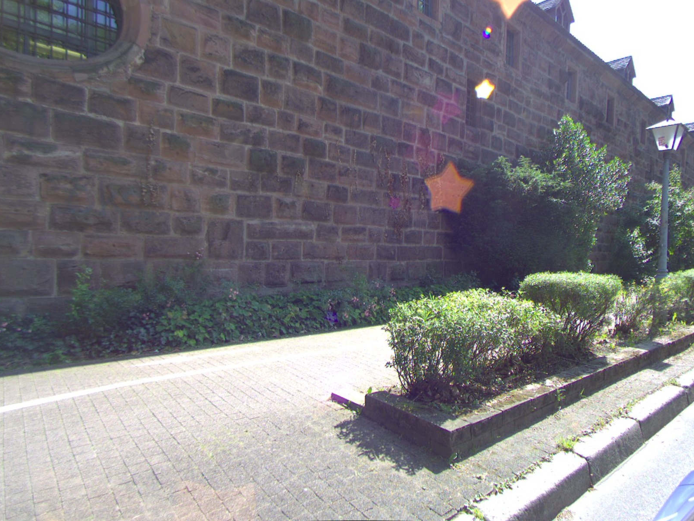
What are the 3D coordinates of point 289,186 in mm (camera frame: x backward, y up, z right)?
(-8118, 1328, -1070)

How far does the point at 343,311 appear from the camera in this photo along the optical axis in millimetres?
7222

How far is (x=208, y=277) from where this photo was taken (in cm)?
725

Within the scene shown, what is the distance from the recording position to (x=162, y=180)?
6.75 meters

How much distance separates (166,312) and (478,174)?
25.3ft

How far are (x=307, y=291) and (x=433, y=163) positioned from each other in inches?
205

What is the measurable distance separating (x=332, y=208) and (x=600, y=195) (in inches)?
323

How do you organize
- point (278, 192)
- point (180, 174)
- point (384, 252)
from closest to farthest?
point (180, 174) → point (278, 192) → point (384, 252)

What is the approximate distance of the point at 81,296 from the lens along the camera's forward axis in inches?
210

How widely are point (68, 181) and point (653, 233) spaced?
66.6ft

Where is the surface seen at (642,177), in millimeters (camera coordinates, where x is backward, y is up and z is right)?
(-20859, 3959, 14662)

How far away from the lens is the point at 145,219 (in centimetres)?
661

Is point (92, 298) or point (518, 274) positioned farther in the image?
point (518, 274)

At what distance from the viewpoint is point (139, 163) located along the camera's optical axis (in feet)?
21.4

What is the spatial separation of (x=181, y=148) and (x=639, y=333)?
7.28 meters

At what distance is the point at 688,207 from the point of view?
1746cm

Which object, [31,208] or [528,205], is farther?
[528,205]

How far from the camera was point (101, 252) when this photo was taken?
6.24 meters

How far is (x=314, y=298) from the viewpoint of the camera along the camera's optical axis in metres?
7.35

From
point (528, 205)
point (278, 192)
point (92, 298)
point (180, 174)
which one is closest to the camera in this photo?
point (92, 298)

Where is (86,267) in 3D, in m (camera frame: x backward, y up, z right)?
(-6.15, -0.09, -3.65)

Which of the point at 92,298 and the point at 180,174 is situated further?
the point at 180,174

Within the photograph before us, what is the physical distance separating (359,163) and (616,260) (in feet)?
43.4
